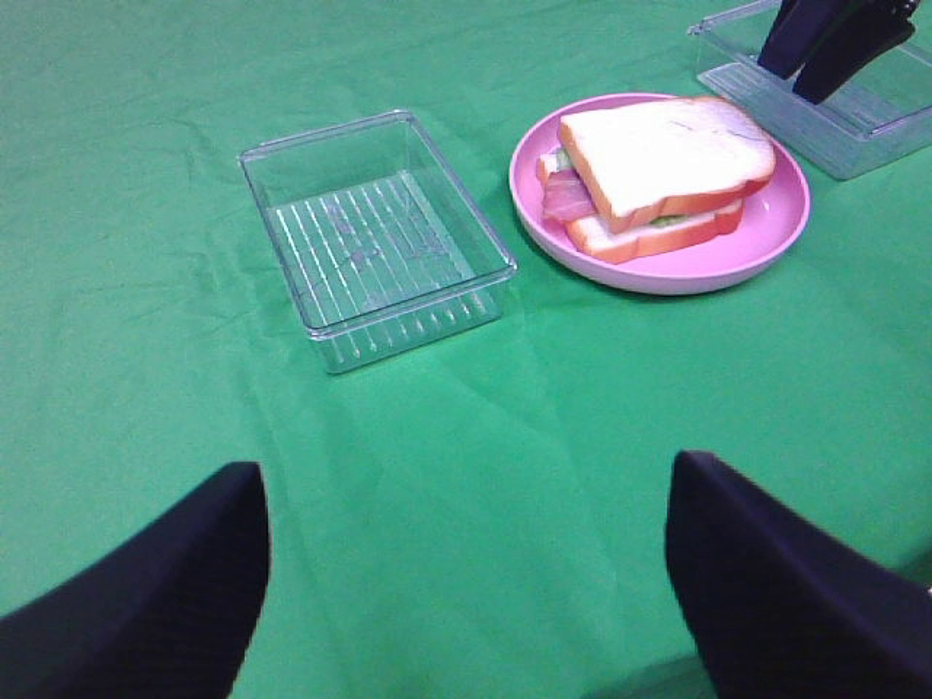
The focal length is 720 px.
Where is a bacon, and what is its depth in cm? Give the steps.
Pixel: (568, 203)
Opposite edges: (543, 195), (589, 195)
Apparent span = 589 - 543 = 46 px
Physical span ~ 3.2 cm
Distance = focal length * physical span / apparent span = 720 * 3.2 / 46 = 50.1 cm
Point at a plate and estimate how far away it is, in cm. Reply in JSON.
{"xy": [720, 262], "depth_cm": 50.0}
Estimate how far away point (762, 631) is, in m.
0.089
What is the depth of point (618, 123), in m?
0.536
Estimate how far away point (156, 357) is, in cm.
45.6
